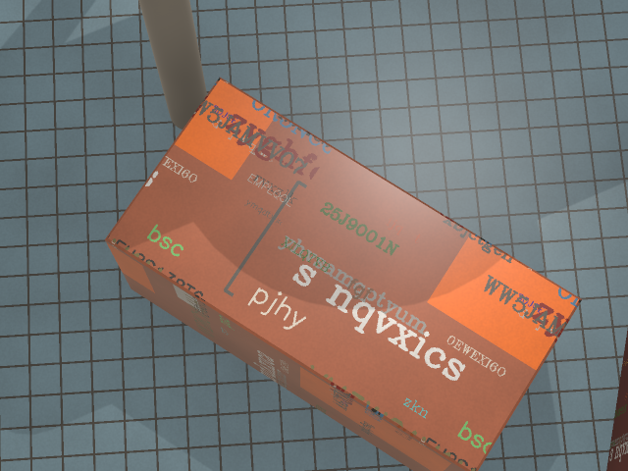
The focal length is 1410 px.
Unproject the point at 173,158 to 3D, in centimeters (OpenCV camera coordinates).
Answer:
(-4.4, -2.4, 44.1)

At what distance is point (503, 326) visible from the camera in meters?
0.43

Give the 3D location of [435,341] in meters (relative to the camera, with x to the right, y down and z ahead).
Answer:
(0.037, 0.032, 0.427)

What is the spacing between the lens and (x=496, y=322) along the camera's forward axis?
429 millimetres

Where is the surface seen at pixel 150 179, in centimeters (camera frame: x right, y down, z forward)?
(-5.1, -1.8, 43.9)

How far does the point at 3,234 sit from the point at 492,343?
18.8 cm

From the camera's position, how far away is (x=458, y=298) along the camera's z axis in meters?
0.43

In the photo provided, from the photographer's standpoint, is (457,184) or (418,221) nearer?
(418,221)

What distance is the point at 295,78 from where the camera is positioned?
525 millimetres

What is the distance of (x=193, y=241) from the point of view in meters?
0.43

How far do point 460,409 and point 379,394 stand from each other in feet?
0.08

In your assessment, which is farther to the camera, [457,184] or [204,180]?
[457,184]

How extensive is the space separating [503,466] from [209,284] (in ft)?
0.43

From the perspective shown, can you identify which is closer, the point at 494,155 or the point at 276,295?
the point at 276,295

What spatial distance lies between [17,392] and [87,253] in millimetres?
55

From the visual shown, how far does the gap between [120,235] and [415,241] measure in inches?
3.58

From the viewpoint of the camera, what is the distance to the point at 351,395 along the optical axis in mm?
423

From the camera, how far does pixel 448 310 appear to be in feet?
1.41

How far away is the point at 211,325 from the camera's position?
1.520 ft

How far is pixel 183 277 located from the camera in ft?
1.42
